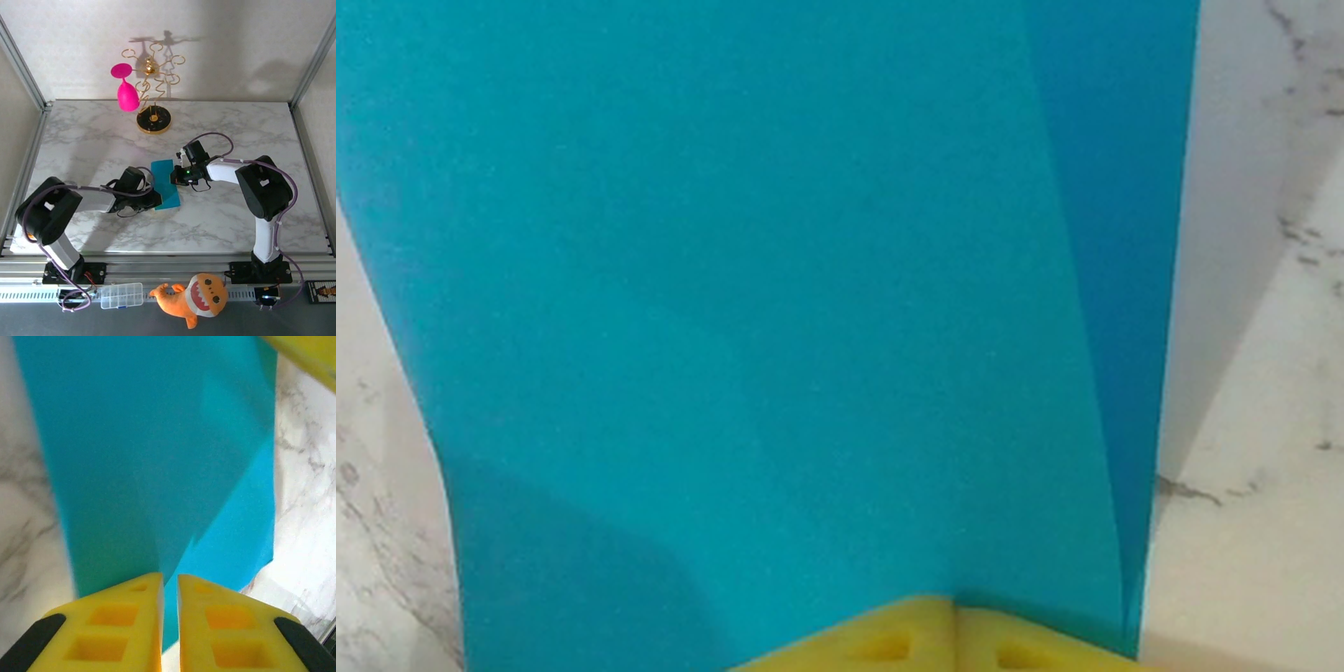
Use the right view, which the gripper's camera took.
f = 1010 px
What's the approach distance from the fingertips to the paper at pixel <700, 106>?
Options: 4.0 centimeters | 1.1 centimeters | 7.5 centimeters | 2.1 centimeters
2.1 centimeters
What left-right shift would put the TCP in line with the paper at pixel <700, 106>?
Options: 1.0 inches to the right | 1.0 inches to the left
1.0 inches to the left
